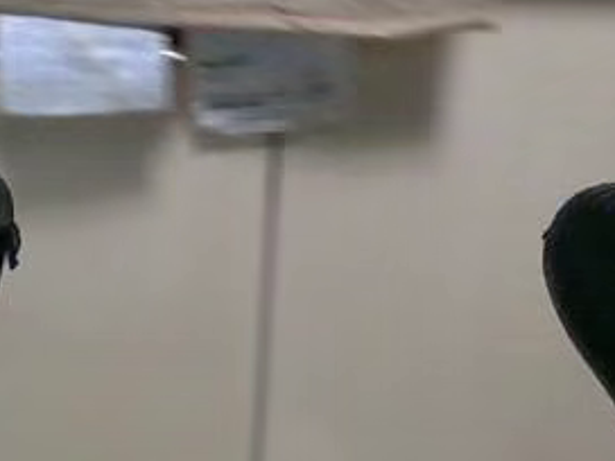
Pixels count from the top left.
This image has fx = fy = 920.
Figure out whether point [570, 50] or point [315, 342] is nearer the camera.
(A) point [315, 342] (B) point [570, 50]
B
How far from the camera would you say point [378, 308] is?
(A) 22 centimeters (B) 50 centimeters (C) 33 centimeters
B
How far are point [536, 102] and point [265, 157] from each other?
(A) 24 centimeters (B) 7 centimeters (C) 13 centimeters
C
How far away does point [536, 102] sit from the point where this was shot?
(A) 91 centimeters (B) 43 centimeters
B
